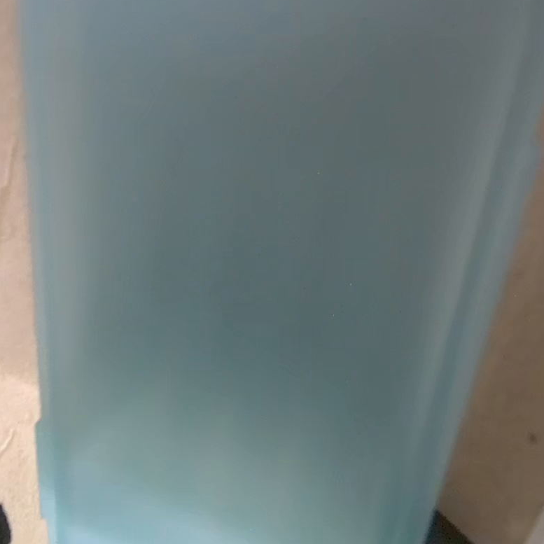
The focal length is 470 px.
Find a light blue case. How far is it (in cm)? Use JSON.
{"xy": [292, 22], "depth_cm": 7.6}
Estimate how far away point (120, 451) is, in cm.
11.6
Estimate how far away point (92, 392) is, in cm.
11.3
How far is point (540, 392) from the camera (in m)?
0.080
